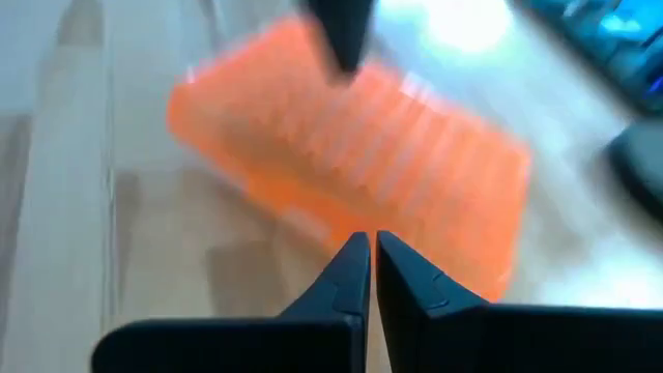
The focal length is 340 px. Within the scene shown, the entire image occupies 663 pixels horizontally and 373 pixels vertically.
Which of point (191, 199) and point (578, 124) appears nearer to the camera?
point (191, 199)

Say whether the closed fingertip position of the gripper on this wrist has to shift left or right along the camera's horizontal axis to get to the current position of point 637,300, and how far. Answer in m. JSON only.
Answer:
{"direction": "right", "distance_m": 0.214}

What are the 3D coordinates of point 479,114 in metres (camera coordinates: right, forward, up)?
(0.136, 0.322, 0.071)

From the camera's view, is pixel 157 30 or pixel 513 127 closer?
pixel 157 30

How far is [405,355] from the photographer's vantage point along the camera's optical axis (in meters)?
0.07

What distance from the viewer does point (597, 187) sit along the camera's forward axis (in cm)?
31.0

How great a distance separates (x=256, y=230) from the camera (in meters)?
0.20

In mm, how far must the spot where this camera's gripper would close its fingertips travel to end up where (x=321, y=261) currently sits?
100

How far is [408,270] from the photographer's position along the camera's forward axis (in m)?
0.07

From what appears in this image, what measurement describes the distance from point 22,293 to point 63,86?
0.450ft

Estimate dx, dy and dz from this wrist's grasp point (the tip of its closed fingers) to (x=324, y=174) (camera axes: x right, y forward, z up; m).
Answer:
(-0.017, 0.065, 0.025)

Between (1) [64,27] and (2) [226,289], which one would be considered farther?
(1) [64,27]

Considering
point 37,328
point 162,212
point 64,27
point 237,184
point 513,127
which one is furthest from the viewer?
point 513,127

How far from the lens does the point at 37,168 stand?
18.9cm

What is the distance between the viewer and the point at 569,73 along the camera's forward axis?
414 millimetres

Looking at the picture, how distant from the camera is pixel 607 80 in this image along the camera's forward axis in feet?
1.41

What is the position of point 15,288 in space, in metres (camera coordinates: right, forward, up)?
(-0.152, 0.158, -0.047)

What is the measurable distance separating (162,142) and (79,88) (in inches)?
2.74

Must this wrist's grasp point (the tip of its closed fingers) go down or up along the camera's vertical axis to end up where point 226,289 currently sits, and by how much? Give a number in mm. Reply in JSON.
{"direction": "down", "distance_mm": 36}

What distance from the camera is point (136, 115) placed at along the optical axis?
0.735ft

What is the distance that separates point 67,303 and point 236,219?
3.52 inches

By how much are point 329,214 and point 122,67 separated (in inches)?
7.70

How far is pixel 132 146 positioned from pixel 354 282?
19.9cm

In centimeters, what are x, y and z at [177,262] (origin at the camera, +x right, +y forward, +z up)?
(-8.7, 18.2, -4.1)

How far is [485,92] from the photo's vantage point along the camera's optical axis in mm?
345

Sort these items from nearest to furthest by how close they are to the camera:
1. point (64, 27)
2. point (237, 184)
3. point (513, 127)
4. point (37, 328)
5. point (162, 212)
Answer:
point (37, 328)
point (162, 212)
point (237, 184)
point (64, 27)
point (513, 127)
